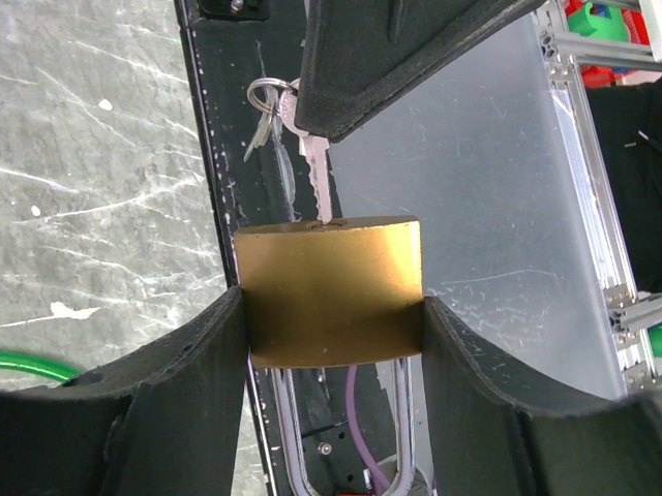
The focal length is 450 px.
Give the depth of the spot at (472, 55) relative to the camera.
About 0.585 meters.

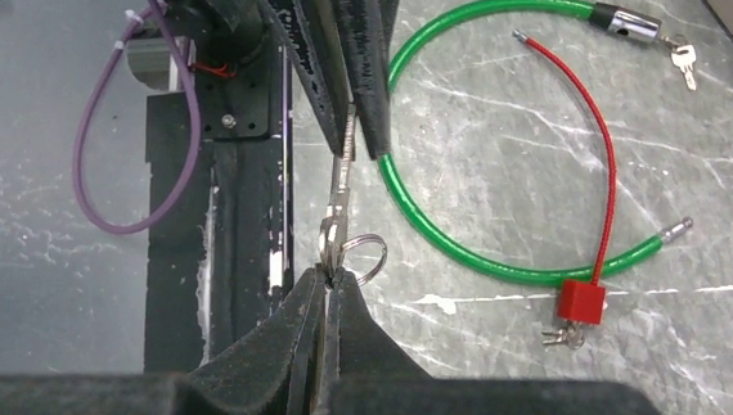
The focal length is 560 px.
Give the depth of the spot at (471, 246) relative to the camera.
About 0.476 meters.

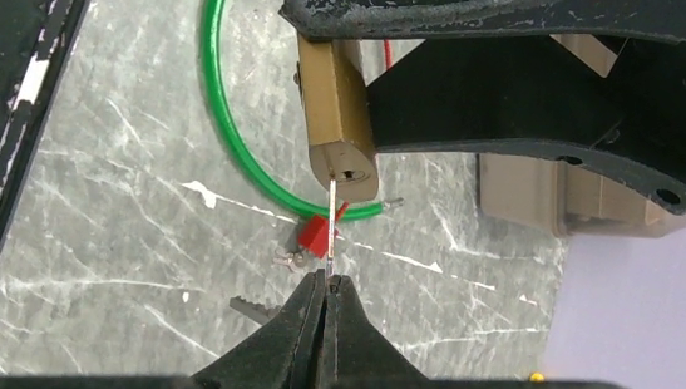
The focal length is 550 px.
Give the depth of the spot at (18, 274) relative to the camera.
About 0.358 meters.

